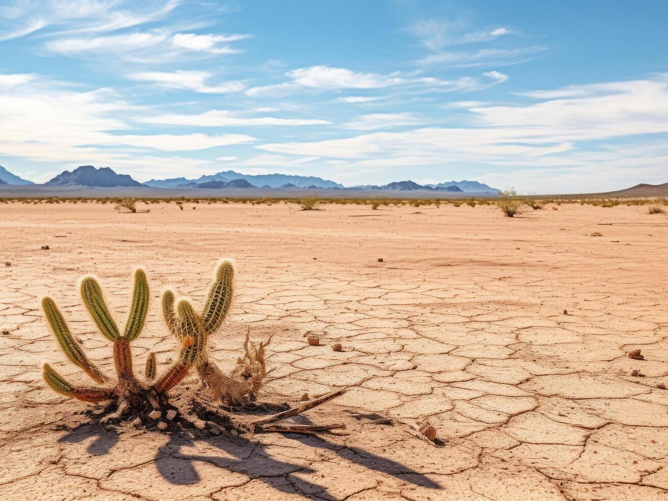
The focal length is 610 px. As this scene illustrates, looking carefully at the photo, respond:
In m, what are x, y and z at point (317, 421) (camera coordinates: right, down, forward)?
(-0.07, 0.74, 2.63)

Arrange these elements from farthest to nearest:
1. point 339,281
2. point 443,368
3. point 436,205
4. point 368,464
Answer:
point 436,205
point 339,281
point 443,368
point 368,464

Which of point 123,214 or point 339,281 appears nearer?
point 339,281

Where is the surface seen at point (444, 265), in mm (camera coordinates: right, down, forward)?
(1338, 182, 7457)

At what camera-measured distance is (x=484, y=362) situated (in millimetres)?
3558

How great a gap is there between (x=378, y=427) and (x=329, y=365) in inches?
35.8

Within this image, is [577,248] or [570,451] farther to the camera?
[577,248]

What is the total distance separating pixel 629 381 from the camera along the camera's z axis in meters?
3.24

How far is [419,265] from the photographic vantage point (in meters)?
7.52

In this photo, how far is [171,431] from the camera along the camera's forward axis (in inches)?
97.1

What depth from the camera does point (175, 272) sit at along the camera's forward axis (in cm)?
668

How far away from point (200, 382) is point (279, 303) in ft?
7.32

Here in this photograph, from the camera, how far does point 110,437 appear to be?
7.87 ft

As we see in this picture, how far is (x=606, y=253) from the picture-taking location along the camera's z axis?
865cm

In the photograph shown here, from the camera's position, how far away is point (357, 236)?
11595 millimetres

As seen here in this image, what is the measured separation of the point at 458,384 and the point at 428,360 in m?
0.42

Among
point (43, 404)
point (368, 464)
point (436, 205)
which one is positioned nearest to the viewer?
point (368, 464)

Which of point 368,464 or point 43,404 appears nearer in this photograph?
point 368,464

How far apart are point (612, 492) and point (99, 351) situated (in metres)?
2.84

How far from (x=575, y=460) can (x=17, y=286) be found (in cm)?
518

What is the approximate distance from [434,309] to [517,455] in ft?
8.65

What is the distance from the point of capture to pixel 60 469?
2114 millimetres

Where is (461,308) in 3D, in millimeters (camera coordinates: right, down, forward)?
(1030, 469, 4987)
